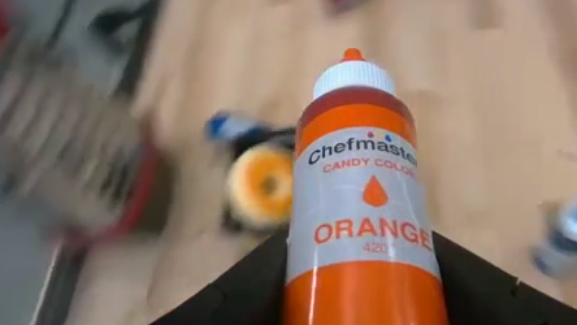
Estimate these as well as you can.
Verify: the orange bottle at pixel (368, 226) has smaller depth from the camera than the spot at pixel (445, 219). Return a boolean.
True
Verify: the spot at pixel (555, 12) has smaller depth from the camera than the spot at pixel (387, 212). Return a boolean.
False
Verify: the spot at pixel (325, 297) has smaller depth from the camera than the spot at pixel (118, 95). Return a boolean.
True
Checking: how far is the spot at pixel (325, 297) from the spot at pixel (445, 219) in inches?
14.5 inches.
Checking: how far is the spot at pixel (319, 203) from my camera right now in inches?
3.4 inches.
